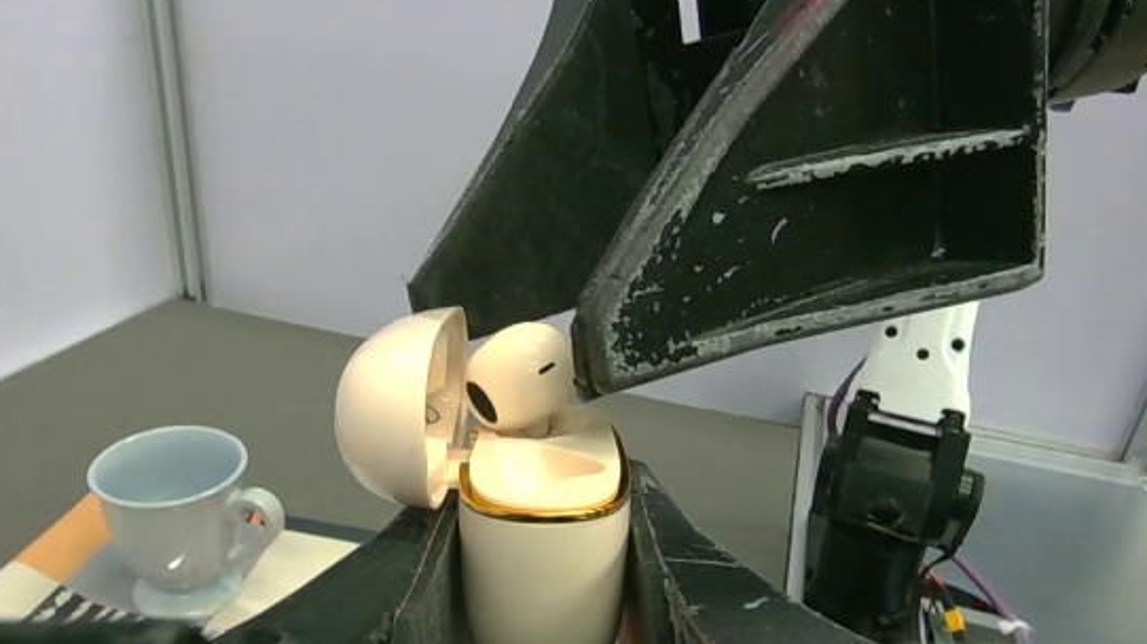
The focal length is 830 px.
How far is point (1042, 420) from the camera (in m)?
0.761
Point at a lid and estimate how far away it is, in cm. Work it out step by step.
Pixel: (398, 395)
Edge pixels: (397, 500), (402, 318)
Size in the image = √((402 - 397)² + (500 - 318)²) = 182 px
Physical size ≈ 2.4 cm
Distance from the camera = focal length · physical size / size in the image = 830 · 2.4 / 182 = 10.9 cm
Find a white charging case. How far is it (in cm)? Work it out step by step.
Pixel: (540, 501)
Edge pixels: (393, 322), (613, 640)
Size in the image = √((613 - 393)² + (640 - 322)²) = 387 px
Physical size ≈ 5.1 cm
Distance from the camera = focal length · physical size / size in the image = 830 · 5.1 / 387 = 10.9 cm
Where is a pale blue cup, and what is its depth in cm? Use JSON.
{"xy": [170, 511], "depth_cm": 44.9}
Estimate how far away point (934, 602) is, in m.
0.555
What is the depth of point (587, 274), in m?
0.169
